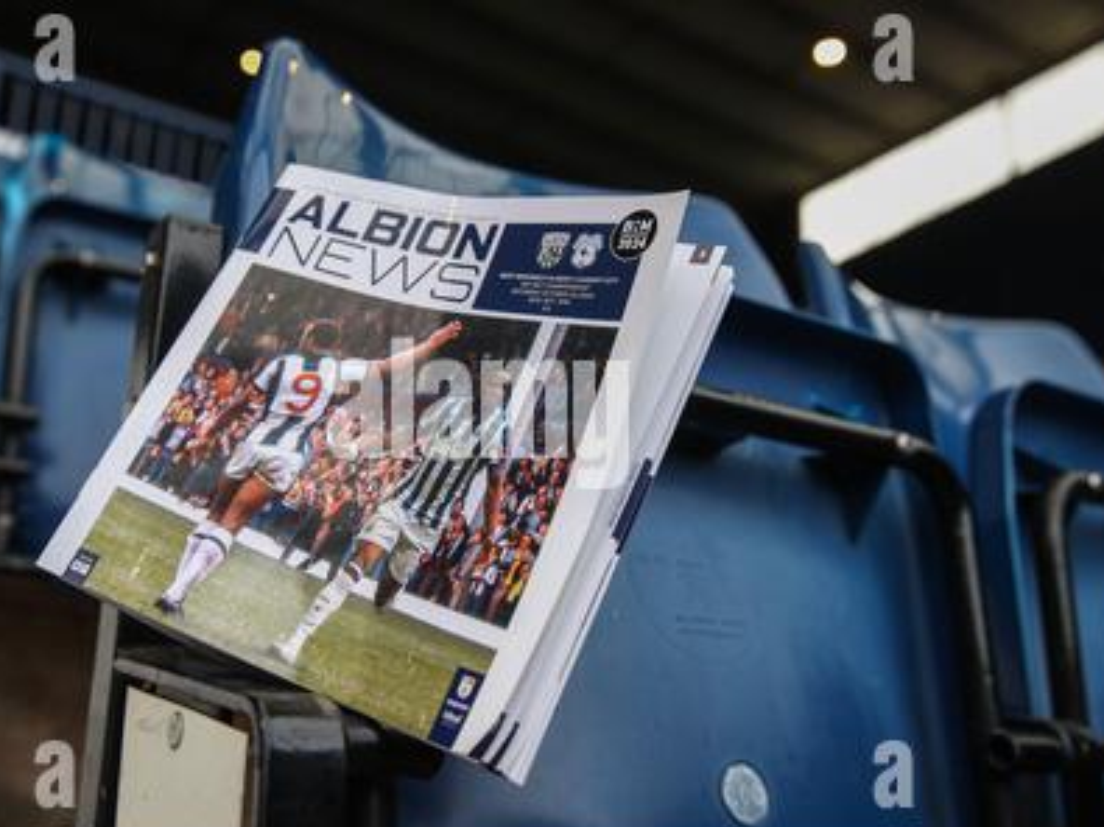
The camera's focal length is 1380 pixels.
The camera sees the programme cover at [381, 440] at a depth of 59.4 centimeters.
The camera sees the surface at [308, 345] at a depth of 63.5 centimeters.
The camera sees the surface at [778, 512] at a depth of 83.2 centimeters.
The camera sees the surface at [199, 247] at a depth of 71.2 centimeters.
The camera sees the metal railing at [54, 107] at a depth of 299.7 centimeters.
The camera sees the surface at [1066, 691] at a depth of 83.7 centimeters.
